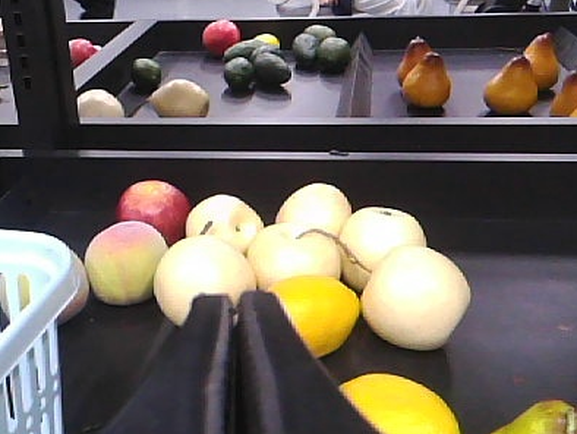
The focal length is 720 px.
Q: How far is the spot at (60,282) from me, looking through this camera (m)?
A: Depth: 0.40 metres.
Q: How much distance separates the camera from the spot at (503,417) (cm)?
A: 54 centimetres from the camera.
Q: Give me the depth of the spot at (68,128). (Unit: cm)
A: I'd say 89 centimetres.
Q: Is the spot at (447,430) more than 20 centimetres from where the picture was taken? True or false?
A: True.
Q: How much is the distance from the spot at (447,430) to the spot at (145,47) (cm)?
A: The distance is about 119 centimetres.
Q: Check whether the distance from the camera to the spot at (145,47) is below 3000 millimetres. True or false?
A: True.
